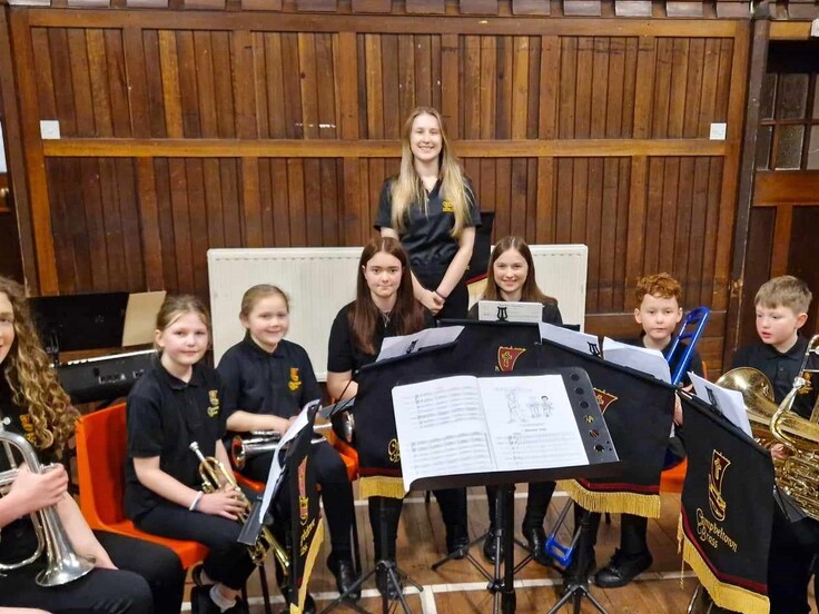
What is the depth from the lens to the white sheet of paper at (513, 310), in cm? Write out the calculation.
Edges: (476, 310), (543, 313)
Actual size parallel to the image plane ≈ 22.5 cm
Size in pixels = sqrt((543 - 476)^2 + (313 - 310)^2) = 67 px
Focal length ≈ 920 px
Depth = focal length * actual size / size in pixels = 920 * 22.5 / 67 = 309.0 cm
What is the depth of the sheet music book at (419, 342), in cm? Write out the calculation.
Edges: (380, 350), (464, 328)
Actual size parallel to the image plane ≈ 25.7 cm
Size in pixels = sqrt((464 - 380)^2 + (350 - 328)^2) = 87 px
Depth = focal length * actual size / size in pixels = 920 * 25.7 / 87 = 271.8 cm
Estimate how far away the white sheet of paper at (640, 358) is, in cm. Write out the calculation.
Edges: (601, 344), (669, 370)
Actual size parallel to the image plane ≈ 22.0 cm
Size in pixels = sqrt((669 - 601)^2 + (370 - 344)^2) = 73 px
Depth = focal length * actual size / size in pixels = 920 * 22.0 / 73 = 277.3 cm
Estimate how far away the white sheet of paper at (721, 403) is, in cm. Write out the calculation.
Edges: (688, 373), (749, 420)
Actual size parallel to the image plane ≈ 19.5 cm
Size in pixels = sqrt((749 - 688)^2 + (420 - 373)^2) = 77 px
Depth = focal length * actual size / size in pixels = 920 * 19.5 / 77 = 233.0 cm
